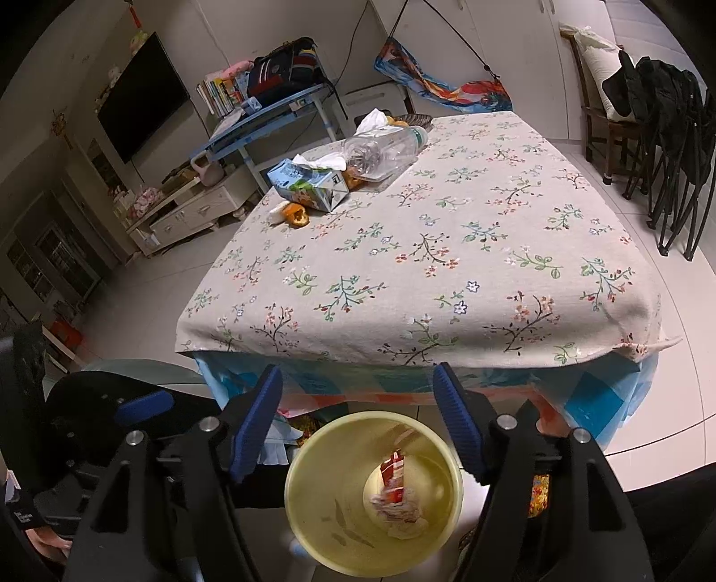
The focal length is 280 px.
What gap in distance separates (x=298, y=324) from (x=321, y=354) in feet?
0.11

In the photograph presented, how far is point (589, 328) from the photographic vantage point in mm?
143

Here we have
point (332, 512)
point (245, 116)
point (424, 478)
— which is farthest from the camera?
point (245, 116)

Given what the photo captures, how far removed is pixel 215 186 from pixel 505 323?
1.79 meters

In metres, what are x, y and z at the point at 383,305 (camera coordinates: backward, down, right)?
(-0.197, 0.003, 0.018)

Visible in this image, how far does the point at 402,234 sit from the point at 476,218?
72 millimetres

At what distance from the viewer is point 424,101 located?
3.284 feet

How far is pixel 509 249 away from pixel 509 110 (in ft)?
3.94

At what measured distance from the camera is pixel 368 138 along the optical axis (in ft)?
0.95

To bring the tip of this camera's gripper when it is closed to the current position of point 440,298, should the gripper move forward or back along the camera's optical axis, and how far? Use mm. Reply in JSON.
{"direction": "forward", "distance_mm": 53}

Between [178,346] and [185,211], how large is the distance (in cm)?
184.2

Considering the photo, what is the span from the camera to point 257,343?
252mm

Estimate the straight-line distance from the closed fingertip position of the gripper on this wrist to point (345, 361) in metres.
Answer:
0.10

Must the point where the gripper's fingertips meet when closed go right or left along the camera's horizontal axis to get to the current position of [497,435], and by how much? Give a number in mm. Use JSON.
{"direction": "right", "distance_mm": 41}

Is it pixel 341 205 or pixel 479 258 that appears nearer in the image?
pixel 479 258

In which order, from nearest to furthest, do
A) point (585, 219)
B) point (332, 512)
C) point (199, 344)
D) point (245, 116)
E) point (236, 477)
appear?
1. point (236, 477)
2. point (585, 219)
3. point (199, 344)
4. point (332, 512)
5. point (245, 116)

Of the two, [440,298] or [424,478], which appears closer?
[440,298]

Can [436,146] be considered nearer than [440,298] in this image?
No

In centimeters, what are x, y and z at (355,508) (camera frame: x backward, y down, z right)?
(-38.6, 36.8, -0.4)

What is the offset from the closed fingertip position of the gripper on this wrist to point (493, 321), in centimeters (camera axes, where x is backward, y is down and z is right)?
(-3.6, -2.3, 8.8)

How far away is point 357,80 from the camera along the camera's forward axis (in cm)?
113.2

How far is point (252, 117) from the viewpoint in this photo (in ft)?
3.04

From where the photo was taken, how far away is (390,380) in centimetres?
27.7

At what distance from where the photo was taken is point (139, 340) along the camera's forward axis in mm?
1298

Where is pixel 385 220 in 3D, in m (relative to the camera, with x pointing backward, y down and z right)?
(-0.274, -0.082, 0.028)

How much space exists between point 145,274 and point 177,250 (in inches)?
20.43

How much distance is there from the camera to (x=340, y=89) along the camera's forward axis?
1189 mm
